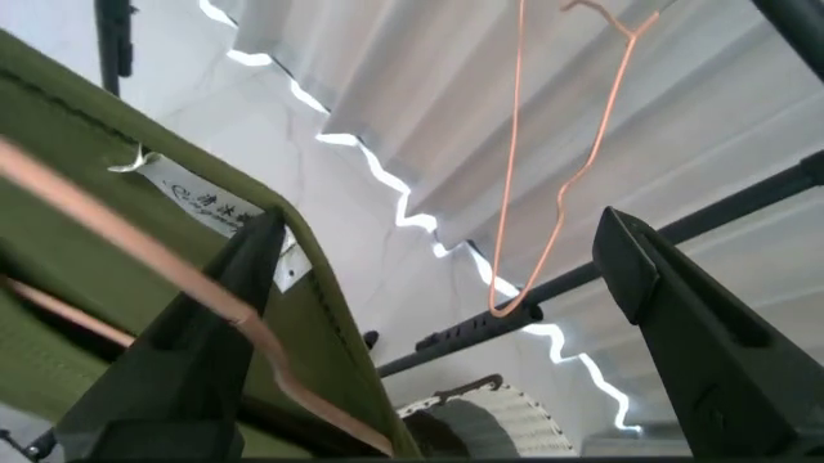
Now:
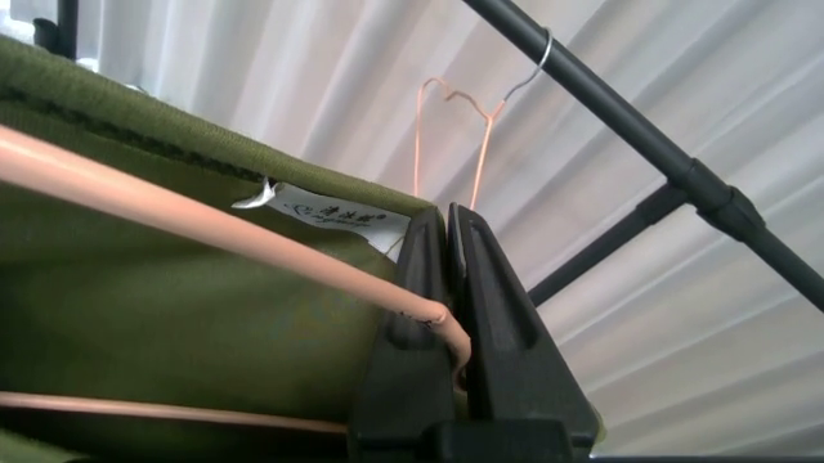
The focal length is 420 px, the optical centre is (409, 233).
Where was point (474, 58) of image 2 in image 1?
out of view
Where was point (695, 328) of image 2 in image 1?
[771, 286]
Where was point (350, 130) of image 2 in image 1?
[414, 40]
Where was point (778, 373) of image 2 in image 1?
out of view
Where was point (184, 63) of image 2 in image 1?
out of view
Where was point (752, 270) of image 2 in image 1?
out of view
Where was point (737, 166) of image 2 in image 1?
out of view
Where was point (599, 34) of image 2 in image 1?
out of view
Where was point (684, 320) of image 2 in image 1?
[760, 277]
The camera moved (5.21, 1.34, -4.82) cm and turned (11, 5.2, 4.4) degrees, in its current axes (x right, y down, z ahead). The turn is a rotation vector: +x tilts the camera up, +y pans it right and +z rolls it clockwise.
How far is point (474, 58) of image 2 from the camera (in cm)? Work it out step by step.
Same point in image 1: out of view, so can't triangulate
Depth by eye ≈ 103.5 cm
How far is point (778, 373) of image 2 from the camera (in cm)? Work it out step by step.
Same point in image 1: out of view, so can't triangulate
Depth by eye ≈ 113.0 cm
